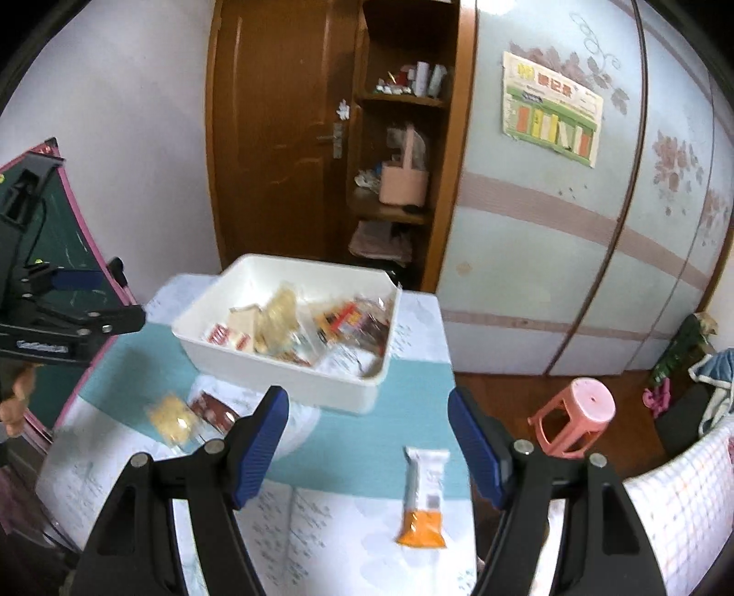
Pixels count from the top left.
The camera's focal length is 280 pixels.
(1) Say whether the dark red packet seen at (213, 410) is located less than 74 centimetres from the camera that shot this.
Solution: yes
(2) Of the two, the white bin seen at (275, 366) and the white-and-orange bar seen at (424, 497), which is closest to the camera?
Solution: the white-and-orange bar
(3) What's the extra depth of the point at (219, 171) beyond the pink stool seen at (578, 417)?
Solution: 58.1 centimetres
